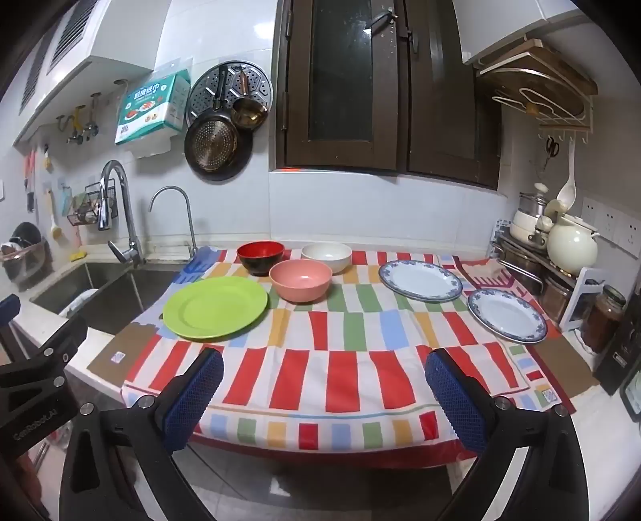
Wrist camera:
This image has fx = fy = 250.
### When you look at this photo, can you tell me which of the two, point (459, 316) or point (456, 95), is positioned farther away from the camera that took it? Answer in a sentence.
In terms of distance to the camera, between point (459, 316) and point (456, 95) the larger belongs to point (456, 95).

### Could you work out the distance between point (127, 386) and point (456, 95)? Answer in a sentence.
The segment joining point (127, 386) and point (456, 95) has a length of 109.7cm.

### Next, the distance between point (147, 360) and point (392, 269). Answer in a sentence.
Going straight from point (147, 360) to point (392, 269) covers 59.8cm.

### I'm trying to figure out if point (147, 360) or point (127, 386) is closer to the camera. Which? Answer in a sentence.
Between point (147, 360) and point (127, 386), the one more in the foreground is point (127, 386).

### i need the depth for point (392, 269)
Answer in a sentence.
In camera coordinates, point (392, 269) has a depth of 64.4cm.

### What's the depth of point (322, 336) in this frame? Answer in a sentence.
Point (322, 336) has a depth from the camera of 40.9cm.

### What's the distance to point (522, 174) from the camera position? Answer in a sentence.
The depth at point (522, 174) is 58.1cm.

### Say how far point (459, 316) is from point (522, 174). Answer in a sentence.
The distance from point (459, 316) to point (522, 174) is 59.0cm.

